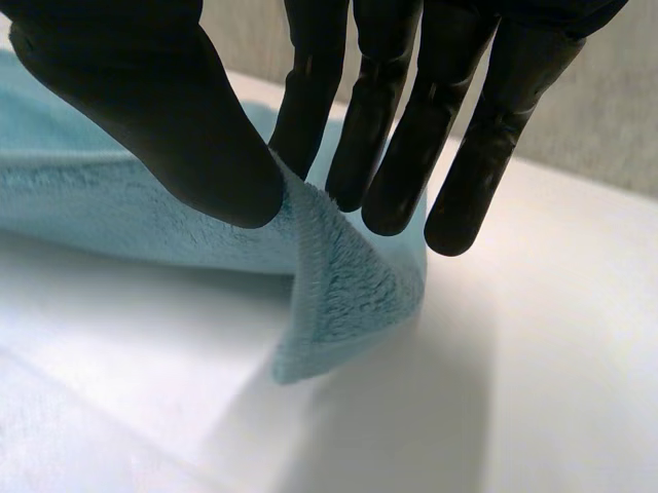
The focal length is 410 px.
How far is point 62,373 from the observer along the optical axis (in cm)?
16.5

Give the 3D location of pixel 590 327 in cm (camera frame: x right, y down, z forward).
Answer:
(16.8, 5.3, 25.5)

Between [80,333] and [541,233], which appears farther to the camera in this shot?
[541,233]

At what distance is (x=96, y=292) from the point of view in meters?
0.201

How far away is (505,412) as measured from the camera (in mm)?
194

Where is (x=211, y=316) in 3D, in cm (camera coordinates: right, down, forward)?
(-5.7, 3.7, 20.4)

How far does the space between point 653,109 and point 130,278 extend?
0.579m

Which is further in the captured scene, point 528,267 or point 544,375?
point 528,267

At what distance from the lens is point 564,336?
24.4 centimetres

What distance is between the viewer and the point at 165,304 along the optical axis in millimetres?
204

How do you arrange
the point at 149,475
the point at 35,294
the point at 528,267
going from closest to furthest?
the point at 149,475, the point at 35,294, the point at 528,267

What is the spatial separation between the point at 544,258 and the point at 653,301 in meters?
0.077

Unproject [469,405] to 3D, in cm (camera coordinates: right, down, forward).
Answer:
(6.9, 7.8, 19.3)

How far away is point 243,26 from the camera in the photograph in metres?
0.639

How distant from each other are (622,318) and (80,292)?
0.328 metres

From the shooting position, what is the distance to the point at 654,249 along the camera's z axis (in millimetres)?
361

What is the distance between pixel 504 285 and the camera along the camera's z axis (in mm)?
275

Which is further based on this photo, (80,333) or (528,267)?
(528,267)

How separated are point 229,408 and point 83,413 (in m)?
0.055

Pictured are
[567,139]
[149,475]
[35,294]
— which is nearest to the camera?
[149,475]

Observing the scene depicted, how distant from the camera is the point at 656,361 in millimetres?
240

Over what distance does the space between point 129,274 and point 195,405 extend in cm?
8.6
